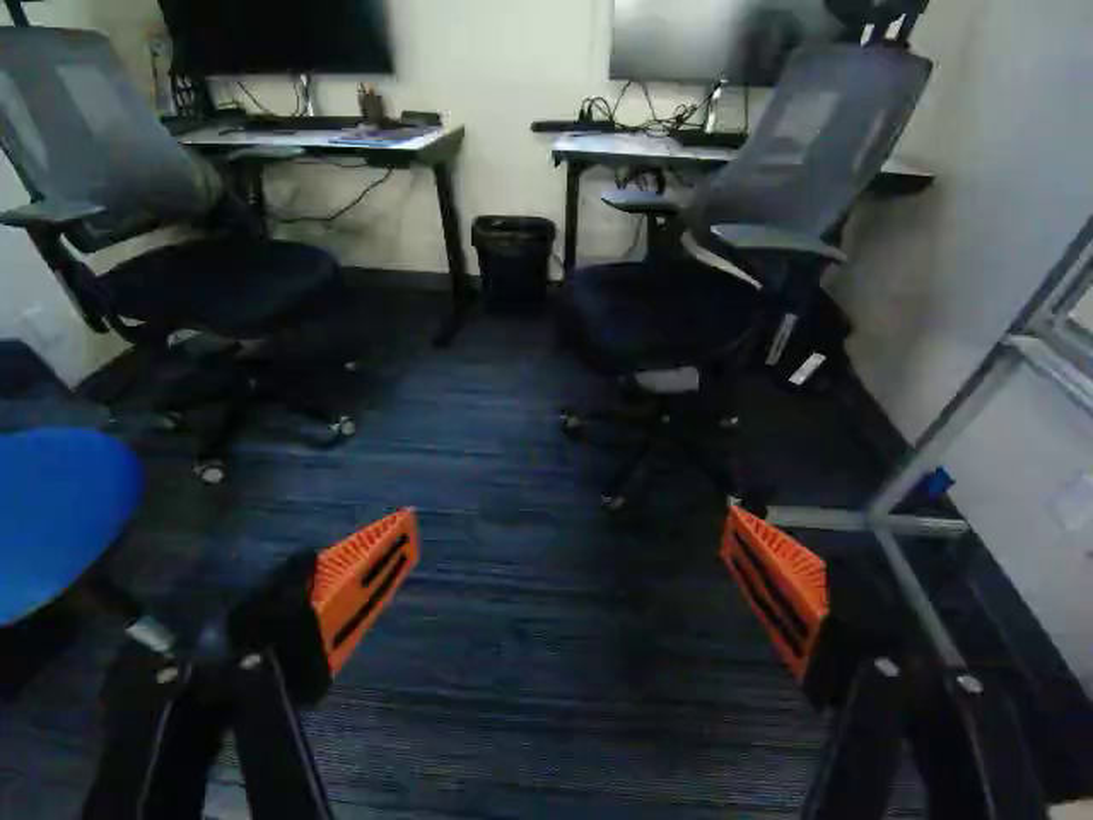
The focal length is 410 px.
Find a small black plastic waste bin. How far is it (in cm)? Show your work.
Location: (516, 260)
Endpoints: (514, 216), (514, 311)
Span in pixels = 311 - 216 = 95 px
True span ≈ 43.6 cm
Distance from the camera = focal length × true span / span in pixels = 410 × 43.6 / 95 = 188.2 cm
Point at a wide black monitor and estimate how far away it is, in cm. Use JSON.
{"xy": [284, 35], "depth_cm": 142.1}
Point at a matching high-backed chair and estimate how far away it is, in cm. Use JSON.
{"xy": [794, 154], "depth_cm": 84.7}
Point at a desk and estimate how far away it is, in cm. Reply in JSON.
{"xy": [325, 140], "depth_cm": 130.3}
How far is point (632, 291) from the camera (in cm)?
102.9
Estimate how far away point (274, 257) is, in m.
1.163
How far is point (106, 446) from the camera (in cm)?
56.2
